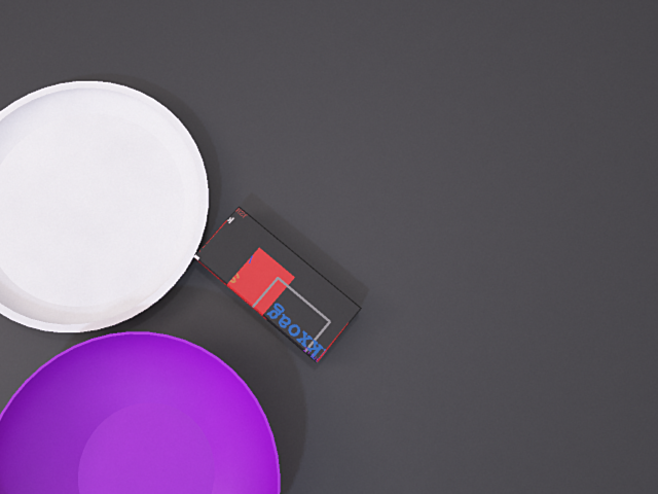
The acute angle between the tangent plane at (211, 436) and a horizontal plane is 25 deg.
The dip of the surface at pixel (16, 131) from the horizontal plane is 33 deg.
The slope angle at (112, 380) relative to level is 32 deg.
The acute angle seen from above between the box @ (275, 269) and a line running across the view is 40 deg.
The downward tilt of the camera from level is 78 deg.
